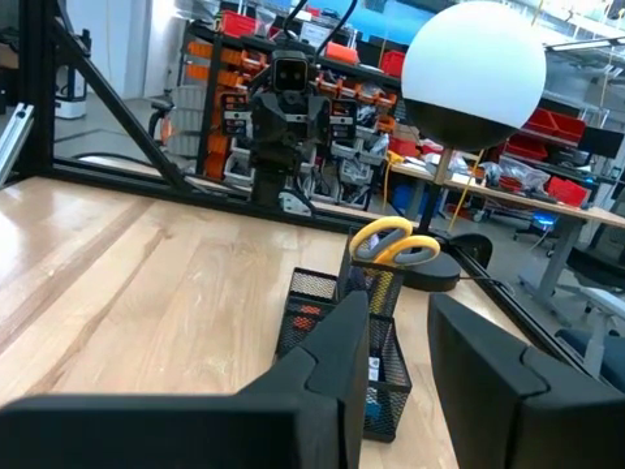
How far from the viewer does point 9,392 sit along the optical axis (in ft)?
0.970

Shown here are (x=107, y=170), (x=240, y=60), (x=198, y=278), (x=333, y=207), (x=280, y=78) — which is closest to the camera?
(x=198, y=278)

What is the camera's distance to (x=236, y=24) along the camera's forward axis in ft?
8.002

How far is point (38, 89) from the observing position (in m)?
0.645

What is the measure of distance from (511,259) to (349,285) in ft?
11.803

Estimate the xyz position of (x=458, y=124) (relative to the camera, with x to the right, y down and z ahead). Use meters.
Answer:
(0.191, -0.143, 0.525)

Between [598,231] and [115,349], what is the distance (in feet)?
11.696

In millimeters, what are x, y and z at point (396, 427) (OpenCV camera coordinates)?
(65, 149, 314)

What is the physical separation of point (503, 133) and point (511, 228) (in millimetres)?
4384

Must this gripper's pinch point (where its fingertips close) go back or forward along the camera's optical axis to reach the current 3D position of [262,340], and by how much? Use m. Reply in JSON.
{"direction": "forward", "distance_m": 0.296}

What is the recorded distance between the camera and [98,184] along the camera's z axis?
69.9 centimetres

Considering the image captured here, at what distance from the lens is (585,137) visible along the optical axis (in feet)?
12.945

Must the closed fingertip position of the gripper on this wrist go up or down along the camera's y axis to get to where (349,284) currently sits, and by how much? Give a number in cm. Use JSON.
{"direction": "down", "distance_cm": 3.0}

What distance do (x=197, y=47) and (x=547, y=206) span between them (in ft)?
7.538

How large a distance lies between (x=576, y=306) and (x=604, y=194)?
2.040 m

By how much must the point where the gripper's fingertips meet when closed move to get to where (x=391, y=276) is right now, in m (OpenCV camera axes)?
(0.053, 0.021, 0.281)

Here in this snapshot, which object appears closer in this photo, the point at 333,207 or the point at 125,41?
the point at 333,207

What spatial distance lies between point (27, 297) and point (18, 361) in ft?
0.300

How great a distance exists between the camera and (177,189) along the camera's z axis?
71.4 centimetres

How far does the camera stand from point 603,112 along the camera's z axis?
4.450 metres

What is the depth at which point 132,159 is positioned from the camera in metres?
0.848

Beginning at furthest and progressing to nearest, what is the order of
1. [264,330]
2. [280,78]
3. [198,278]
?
[280,78] → [198,278] → [264,330]

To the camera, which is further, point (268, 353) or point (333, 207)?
point (333, 207)

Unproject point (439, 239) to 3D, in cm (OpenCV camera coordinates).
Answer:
(24.5, 0.9, 78.1)

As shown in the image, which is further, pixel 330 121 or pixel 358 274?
pixel 330 121

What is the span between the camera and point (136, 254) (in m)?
0.513

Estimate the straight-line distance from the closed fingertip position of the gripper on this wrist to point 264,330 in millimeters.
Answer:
330
